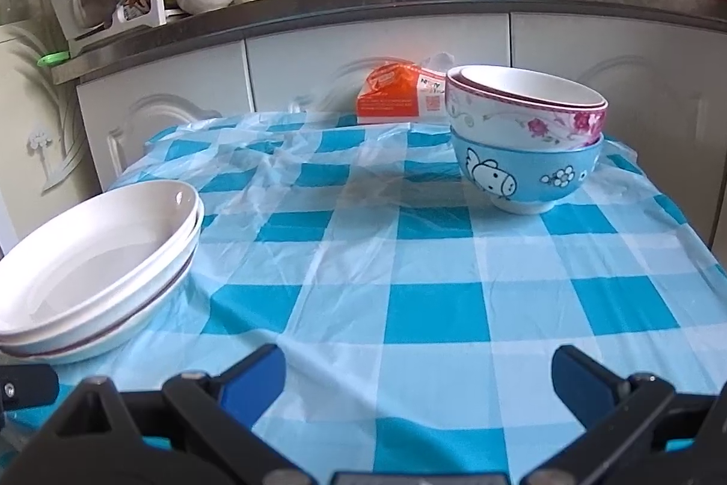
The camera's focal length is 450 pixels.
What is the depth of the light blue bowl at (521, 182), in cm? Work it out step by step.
Real size ≈ 8.7 cm
Opposite edges: (462, 171), (586, 176)
Size in pixels = √((586 − 462)² + (176 − 171)²) = 124 px
Distance = focal length × real size ÷ size in pixels = 450 × 8.7 ÷ 124 = 31.6 cm
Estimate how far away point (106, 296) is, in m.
0.172
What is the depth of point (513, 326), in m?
0.224
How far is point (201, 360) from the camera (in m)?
0.206
